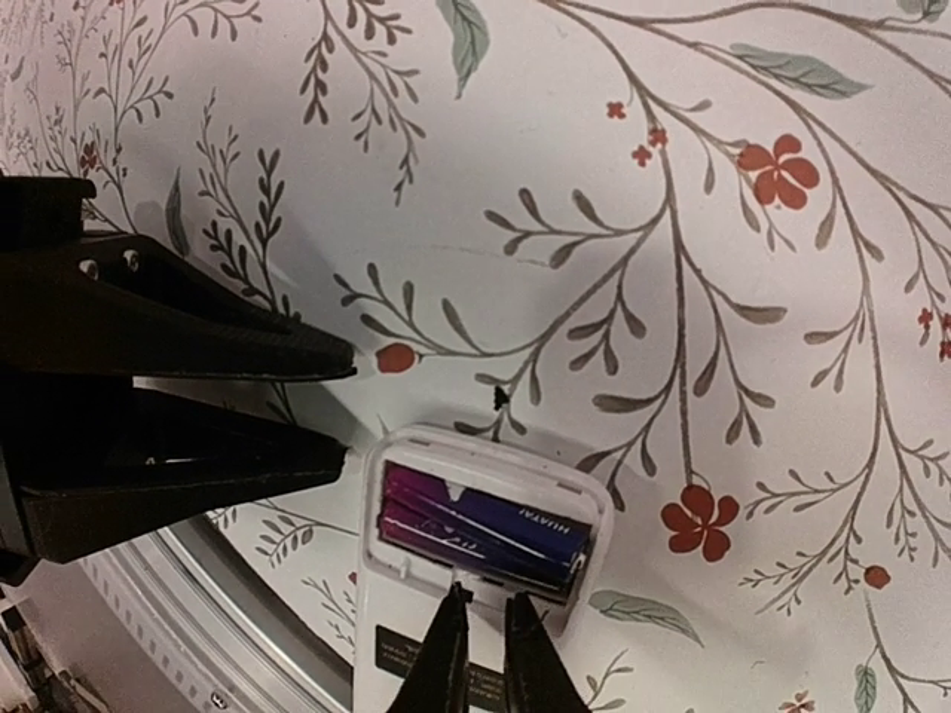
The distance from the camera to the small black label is 11 centimeters.
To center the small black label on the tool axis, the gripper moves 2 centimeters left and 3 centimeters down.
